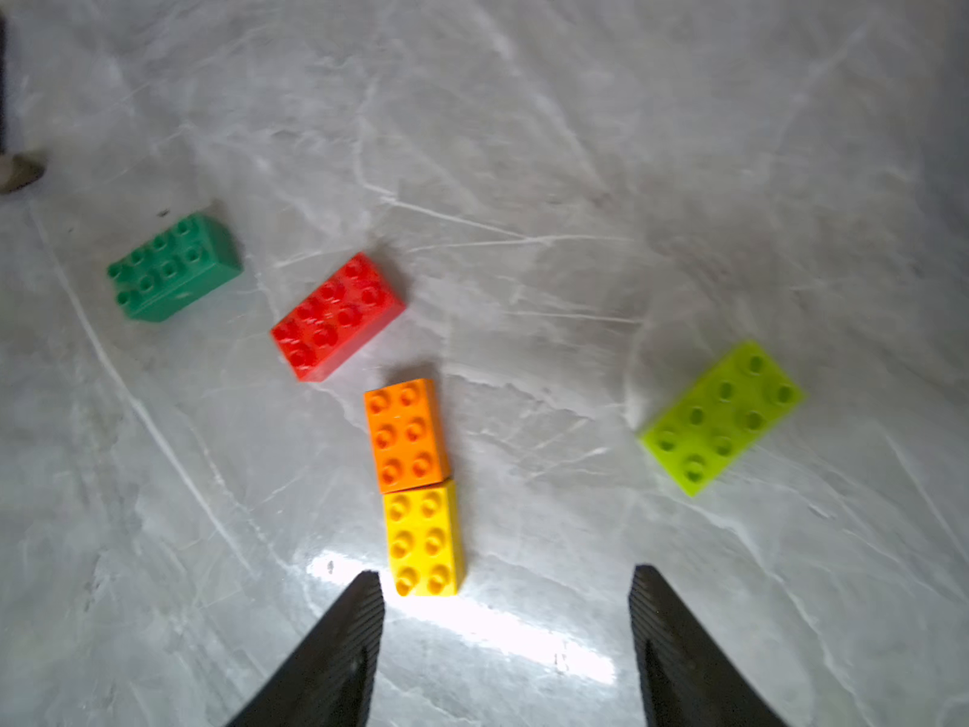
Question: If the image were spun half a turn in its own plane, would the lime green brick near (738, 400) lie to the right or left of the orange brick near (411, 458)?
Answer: left

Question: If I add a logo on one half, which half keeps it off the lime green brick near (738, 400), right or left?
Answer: left

